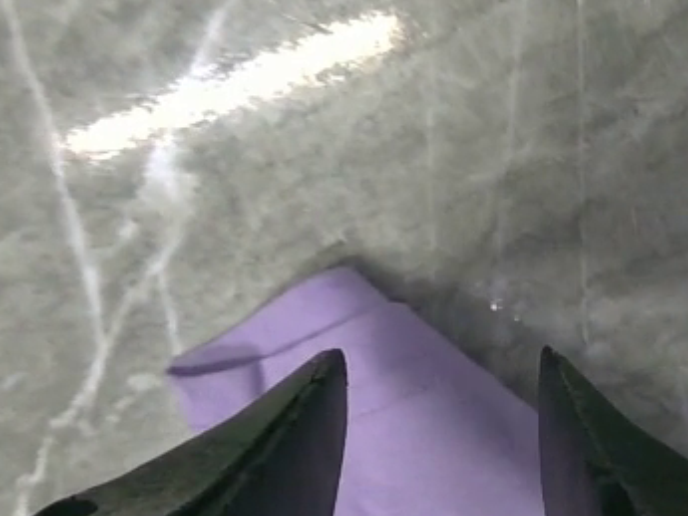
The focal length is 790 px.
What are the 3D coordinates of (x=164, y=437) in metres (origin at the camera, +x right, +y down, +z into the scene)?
(-0.046, 0.047, 0.211)

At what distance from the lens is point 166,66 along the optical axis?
0.175 meters

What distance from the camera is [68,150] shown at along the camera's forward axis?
190mm

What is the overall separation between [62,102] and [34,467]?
0.104 m

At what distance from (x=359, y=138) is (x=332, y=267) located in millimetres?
31

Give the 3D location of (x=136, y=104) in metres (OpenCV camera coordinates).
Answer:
(-0.045, -0.033, 0.181)

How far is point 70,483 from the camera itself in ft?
0.743

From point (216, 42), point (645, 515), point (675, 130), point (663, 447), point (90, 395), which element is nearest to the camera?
point (645, 515)

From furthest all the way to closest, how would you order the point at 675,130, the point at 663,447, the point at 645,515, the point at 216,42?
1. the point at 216,42
2. the point at 675,130
3. the point at 663,447
4. the point at 645,515

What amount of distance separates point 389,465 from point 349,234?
0.171ft

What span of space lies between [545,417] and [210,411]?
97mm

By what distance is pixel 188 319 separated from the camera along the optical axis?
0.196 meters

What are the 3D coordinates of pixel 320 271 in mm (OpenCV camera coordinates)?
(-5, 3, 181)

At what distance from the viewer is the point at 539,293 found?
16.6cm

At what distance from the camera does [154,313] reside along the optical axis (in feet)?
0.651

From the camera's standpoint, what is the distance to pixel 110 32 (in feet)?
0.580

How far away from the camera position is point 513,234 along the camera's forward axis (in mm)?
164

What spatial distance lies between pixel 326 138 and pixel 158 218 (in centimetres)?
4.6

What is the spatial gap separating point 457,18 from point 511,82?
16 millimetres

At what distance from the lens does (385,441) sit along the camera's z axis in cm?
17.3

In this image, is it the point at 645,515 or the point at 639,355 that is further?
the point at 639,355

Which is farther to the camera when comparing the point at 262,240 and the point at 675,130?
the point at 262,240
